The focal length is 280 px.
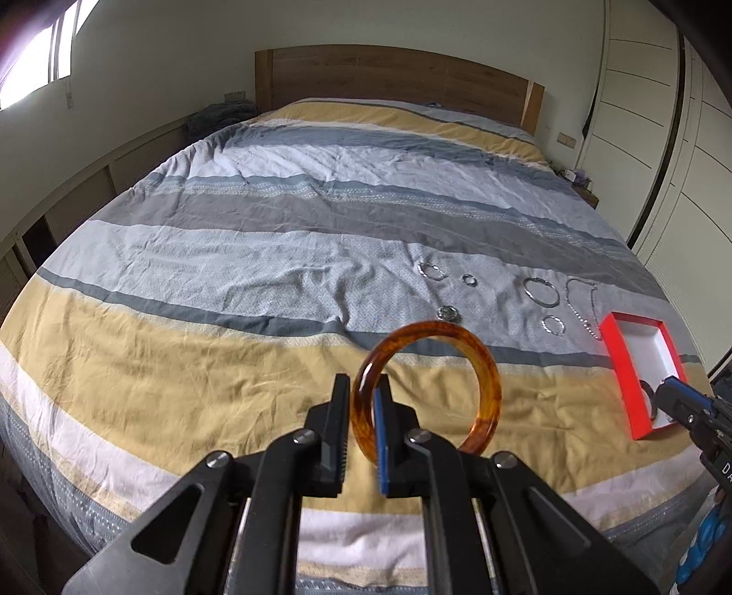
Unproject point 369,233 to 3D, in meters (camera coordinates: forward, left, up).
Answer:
(0.443, -0.012, 0.121)

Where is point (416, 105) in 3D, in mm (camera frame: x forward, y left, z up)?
(1201, -288, 1079)

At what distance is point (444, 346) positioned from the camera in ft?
0.983

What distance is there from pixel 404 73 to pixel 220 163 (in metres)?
1.294

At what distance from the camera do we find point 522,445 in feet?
0.710

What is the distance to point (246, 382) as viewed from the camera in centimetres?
25.0

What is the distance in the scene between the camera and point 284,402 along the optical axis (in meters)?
0.241

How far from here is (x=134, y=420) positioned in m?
0.199

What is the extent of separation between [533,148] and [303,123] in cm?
120.4

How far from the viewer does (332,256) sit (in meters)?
0.391

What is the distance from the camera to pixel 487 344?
1.013 ft

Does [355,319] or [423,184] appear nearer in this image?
[355,319]

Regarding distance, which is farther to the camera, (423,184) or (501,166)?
(501,166)

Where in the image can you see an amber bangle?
(480, 366)

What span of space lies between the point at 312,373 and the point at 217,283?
0.616 ft

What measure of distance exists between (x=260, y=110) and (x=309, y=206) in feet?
5.121

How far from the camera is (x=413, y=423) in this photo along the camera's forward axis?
8.4 cm

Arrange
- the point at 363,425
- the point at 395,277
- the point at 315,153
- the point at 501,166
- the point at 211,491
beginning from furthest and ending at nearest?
1. the point at 501,166
2. the point at 315,153
3. the point at 395,277
4. the point at 363,425
5. the point at 211,491
